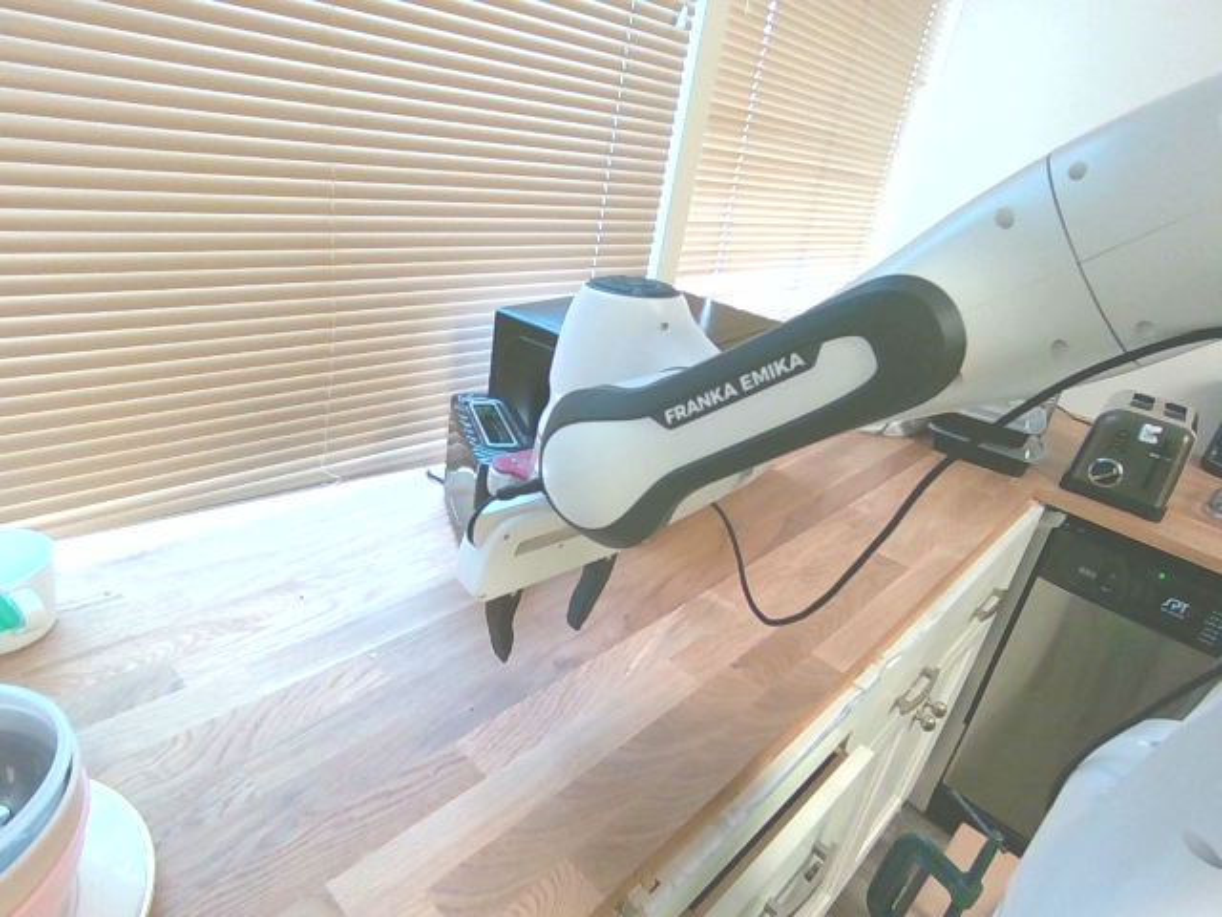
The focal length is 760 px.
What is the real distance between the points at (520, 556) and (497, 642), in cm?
11.8
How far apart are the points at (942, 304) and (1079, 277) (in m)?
0.055
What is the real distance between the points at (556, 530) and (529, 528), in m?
0.035
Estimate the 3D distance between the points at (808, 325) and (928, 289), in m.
0.055
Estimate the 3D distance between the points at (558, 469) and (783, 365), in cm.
15.0
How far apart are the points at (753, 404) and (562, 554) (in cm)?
29.0
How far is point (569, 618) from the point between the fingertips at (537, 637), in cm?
4.1
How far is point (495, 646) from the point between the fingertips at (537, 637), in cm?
4.9
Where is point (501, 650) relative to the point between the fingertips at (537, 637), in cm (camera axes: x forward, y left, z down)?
-4.2, 2.8, 0.2
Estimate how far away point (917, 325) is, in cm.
34.2
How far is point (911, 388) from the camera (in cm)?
35.0
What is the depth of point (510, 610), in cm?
63.6
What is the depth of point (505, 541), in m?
0.570
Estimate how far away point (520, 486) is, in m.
0.576
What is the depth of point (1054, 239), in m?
0.329
